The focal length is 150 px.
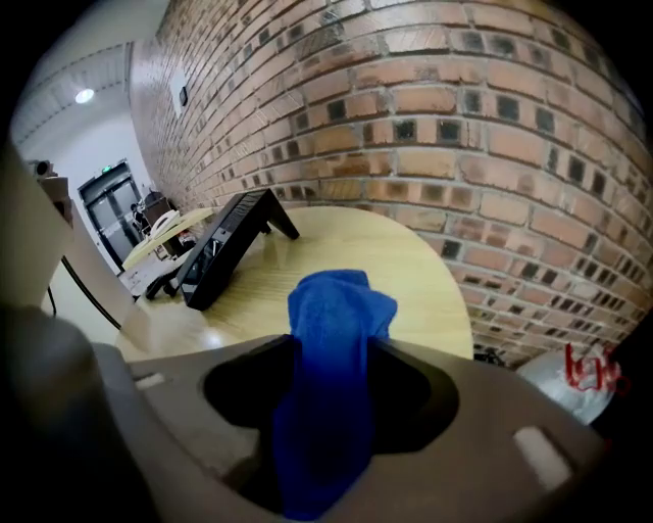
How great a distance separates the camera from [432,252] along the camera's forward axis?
0.632ft

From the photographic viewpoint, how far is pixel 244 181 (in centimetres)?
55.3

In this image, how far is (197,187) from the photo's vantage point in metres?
0.86

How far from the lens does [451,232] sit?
284 millimetres

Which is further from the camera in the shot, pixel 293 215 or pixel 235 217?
pixel 293 215

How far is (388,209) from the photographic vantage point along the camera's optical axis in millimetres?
341

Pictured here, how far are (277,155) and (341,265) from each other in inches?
16.41

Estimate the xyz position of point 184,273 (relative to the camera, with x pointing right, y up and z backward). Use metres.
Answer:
(-0.217, -0.017, -0.183)

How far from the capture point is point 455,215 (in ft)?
0.85

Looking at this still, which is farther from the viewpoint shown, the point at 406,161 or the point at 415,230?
the point at 415,230

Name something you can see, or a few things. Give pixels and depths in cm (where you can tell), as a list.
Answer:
- phone [230,249]: 18.8 cm
- cloth [332,347]

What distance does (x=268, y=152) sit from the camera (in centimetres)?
40.8

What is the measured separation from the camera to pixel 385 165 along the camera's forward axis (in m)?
0.28

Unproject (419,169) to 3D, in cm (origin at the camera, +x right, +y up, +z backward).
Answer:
(18.3, 18.3, -24.9)

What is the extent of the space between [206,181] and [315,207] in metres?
0.83

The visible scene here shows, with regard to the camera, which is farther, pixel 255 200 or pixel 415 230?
pixel 415 230

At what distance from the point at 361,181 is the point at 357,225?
0.405 feet

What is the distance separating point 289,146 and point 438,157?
0.37m
